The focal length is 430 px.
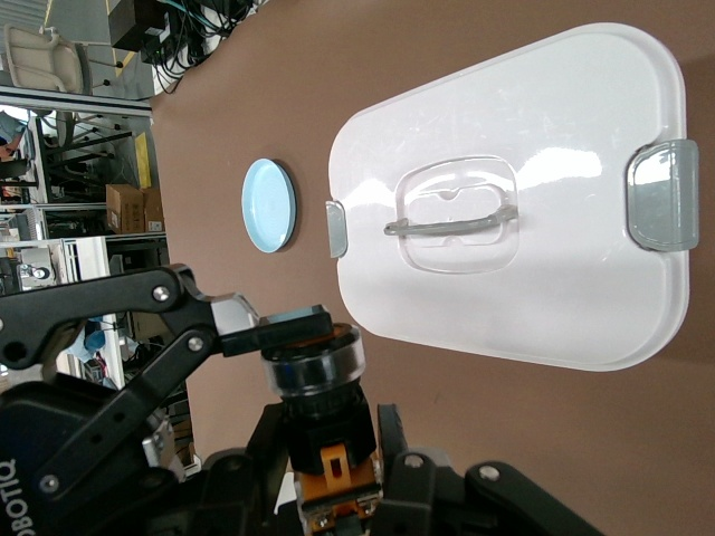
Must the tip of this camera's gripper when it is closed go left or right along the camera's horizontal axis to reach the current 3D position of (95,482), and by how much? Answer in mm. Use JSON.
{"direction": "left", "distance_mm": 82}

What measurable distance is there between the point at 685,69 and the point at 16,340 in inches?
19.40

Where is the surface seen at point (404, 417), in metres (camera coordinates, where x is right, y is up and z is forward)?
(0.069, -0.228, 0.668)

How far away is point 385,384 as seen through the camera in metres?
0.691

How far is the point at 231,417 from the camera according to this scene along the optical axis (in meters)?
1.171

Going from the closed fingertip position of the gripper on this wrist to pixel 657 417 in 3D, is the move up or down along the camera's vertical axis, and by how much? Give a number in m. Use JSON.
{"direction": "down", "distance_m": 0.082}

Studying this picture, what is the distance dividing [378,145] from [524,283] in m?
0.193

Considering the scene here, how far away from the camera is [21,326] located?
155 millimetres

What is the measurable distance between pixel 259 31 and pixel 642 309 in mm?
825

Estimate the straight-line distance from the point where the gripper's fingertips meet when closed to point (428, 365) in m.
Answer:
0.474

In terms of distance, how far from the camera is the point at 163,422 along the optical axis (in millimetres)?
164

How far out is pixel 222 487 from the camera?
10.6 cm

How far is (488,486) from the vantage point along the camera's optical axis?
0.337ft

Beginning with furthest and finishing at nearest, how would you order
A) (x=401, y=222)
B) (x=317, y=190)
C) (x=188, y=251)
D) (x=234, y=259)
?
1. (x=188, y=251)
2. (x=234, y=259)
3. (x=317, y=190)
4. (x=401, y=222)

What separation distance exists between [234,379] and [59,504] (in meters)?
1.029

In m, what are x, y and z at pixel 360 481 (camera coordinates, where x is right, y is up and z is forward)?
(0.000, -0.072, 0.146)

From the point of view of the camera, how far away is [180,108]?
115.4 cm

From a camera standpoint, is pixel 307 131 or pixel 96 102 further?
pixel 96 102

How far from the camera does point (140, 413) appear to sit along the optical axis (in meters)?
0.151

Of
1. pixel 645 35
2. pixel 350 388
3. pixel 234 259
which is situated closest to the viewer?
pixel 350 388

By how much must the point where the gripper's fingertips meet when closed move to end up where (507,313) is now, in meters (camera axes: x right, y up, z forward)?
(0.129, 0.025, 0.182)

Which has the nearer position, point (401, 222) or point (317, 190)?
point (401, 222)

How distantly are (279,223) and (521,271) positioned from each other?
0.577 meters

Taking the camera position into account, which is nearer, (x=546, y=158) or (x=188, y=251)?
(x=546, y=158)

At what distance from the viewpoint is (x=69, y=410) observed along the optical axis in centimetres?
15.1

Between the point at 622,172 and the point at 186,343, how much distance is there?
0.890ft

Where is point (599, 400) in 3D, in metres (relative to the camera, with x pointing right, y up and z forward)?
(0.251, -0.137, 0.450)
